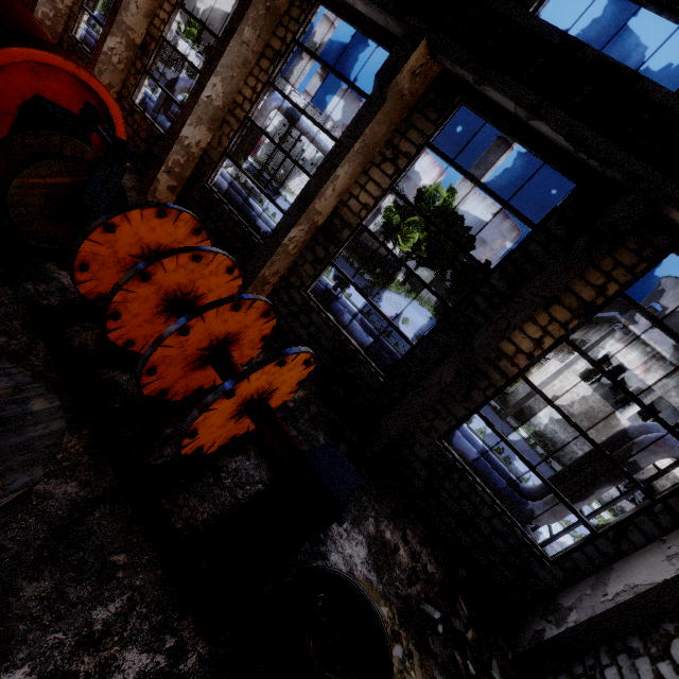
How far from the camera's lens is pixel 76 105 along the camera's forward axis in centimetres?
638

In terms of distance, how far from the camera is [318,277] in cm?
807

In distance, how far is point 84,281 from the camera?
454cm

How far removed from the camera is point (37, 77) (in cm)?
578

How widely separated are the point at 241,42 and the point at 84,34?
52.3 ft

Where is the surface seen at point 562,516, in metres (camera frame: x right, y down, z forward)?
(5.77, 4.56, 8.77)

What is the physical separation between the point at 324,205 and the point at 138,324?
4676 mm

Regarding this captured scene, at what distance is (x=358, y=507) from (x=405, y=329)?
60.6ft

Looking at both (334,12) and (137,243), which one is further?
(334,12)

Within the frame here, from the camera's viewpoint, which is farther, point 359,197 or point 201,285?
point 359,197

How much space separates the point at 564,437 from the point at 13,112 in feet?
104

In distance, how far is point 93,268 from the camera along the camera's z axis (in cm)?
450

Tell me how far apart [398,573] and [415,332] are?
2063 cm

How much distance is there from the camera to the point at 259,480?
5.03 meters

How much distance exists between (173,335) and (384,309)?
2091 centimetres

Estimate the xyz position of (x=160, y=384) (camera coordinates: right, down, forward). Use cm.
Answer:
(-223, 56, 423)

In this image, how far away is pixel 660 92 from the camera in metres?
4.59

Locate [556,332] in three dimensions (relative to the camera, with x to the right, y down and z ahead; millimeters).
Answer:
(3842, -122, 6012)

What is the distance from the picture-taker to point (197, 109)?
8562 millimetres

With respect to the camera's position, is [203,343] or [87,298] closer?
[203,343]

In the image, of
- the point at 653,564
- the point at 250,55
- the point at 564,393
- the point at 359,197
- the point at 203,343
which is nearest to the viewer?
the point at 203,343

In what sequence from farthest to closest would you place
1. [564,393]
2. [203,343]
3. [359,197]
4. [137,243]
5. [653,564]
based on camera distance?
[564,393], [359,197], [653,564], [137,243], [203,343]

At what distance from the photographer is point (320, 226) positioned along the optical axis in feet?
26.1
